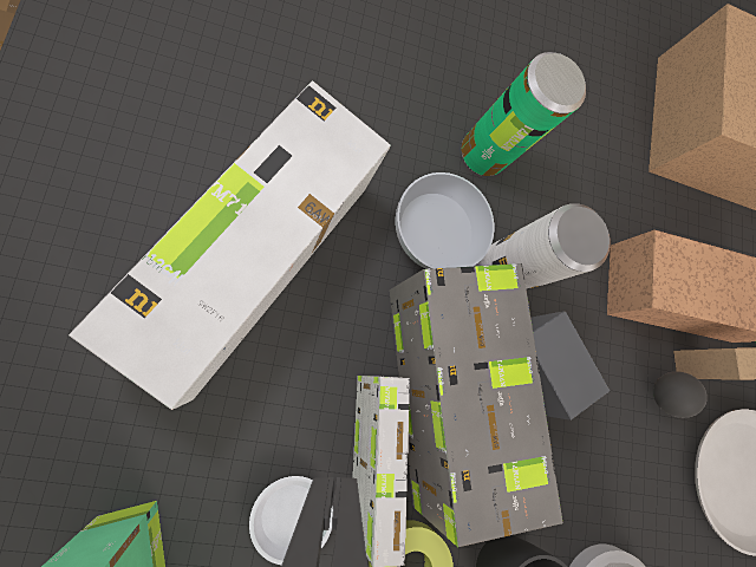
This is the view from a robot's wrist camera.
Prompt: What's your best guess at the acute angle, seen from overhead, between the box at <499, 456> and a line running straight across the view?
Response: approx. 84 degrees

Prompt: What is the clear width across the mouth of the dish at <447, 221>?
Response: approx. 9.4 cm

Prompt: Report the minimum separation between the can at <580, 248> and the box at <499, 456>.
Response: approx. 0.7 cm

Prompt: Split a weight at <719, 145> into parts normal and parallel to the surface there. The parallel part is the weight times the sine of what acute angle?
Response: approx. 90 degrees

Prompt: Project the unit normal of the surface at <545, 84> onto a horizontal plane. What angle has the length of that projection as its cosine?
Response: approx. 89 degrees

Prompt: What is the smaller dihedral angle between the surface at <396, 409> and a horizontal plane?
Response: approx. 0 degrees

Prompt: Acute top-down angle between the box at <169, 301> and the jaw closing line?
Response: approx. 55 degrees

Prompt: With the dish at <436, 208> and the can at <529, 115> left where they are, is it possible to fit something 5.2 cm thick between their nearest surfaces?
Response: no

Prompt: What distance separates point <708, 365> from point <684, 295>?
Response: approx. 8.3 cm

